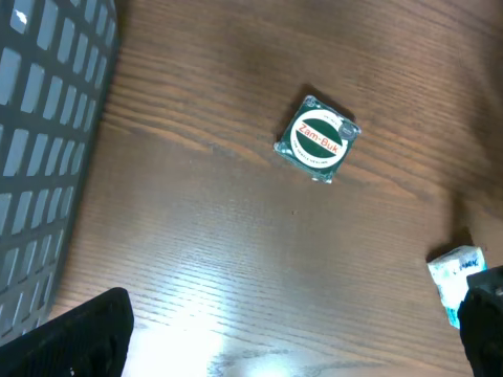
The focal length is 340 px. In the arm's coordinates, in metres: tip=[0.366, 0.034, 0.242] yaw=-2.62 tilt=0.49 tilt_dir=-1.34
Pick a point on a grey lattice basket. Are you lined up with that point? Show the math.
Grey lattice basket: pixel (37, 45)
Spot straight below the gripper: (253, 226)
Gap right in the picture ≈ -0.121 m
Gap up in the picture ≈ 0.110 m
Picture right, in the arm's axes = (cos(yaw), sin(yaw)) = (cos(-2.62), sin(-2.62)) = (-0.867, -0.498)
Picture up, in the arm's axes = (-sin(yaw), cos(yaw)) = (0.498, -0.867)
Move = gap right · picture right + gap up · picture up = -0.121 · (-0.867, -0.498) + 0.110 · (0.498, -0.867) = (0.160, -0.035) m
New position = tip + move = (0.366, 0.034) + (0.160, -0.035) = (0.526, -0.001) m
Distance to move = √(0.160² + (-0.035)²) = 0.164 m
Lined up (within 0.02 m)? 0.164 ≥ 0.02, so no
